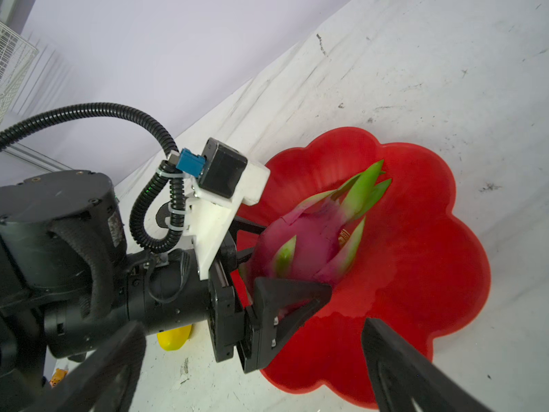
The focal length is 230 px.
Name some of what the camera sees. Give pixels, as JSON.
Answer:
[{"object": "gold emblem", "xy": [344, 235]}]

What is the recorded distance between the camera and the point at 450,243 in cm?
19.2

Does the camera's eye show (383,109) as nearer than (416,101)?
No

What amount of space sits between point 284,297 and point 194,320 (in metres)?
0.074

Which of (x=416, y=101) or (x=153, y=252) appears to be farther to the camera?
(x=416, y=101)

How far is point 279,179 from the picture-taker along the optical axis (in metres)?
0.324

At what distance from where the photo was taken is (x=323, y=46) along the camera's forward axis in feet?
1.417

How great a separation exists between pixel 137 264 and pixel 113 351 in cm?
9.7

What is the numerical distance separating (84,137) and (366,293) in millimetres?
820

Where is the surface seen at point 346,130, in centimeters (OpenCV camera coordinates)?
(8.0, -8.1, 27.3)

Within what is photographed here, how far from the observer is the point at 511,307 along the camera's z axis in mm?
197

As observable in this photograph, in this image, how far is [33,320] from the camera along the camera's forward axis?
13.0 cm

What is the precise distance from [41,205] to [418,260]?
0.896 ft

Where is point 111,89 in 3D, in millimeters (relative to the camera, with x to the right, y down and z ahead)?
(-412, -274, 532)

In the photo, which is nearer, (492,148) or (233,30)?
(492,148)

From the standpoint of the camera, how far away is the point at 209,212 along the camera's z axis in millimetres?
159

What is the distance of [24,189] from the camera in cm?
11.6

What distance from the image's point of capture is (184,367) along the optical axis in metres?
0.334
